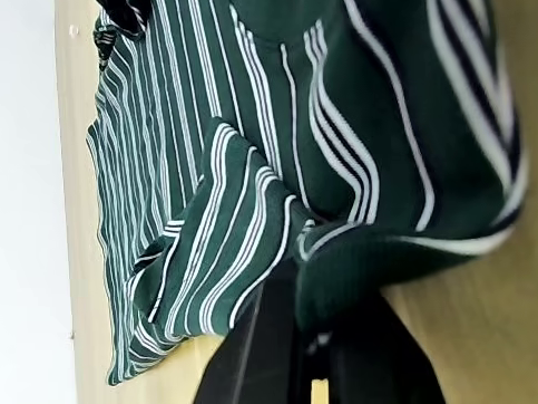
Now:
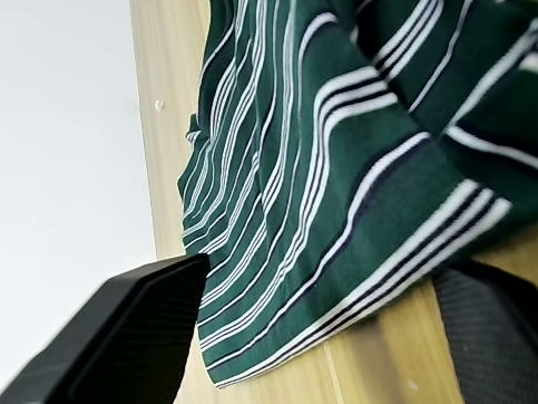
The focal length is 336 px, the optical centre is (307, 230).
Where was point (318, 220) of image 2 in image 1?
[226, 190]
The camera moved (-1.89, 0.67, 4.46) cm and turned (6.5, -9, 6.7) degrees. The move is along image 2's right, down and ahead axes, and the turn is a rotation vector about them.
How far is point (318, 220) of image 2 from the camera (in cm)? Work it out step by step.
Match in image 1: (226, 190)
Lens distortion: small
Corrected for the turn = (226, 190) rotated by (-6.5, 9, -6.7) degrees = (279, 235)
Parallax in x = 279 - 318 = -39 px
Pixels from centre = 279 - 307 = -28 px
Depth = (focal length · move right - pixels from centre · move ahead) / parallax = (336 · (-1.89) - (-28) · 4.46) / (-39) = (-635.04 - (-124.88)) / (-39) = -510.16 / (-39) = 13.1 cm
